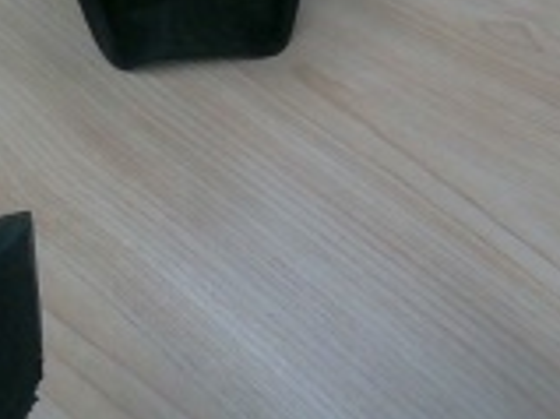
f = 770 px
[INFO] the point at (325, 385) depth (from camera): 16.8 centimetres
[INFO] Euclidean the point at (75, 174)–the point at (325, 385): 9.1 centimetres
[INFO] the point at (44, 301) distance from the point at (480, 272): 10.6 centimetres
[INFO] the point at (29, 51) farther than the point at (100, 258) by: 5.0 centimetres
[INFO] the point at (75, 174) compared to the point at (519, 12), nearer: the point at (75, 174)
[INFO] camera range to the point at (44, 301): 18.2 centimetres
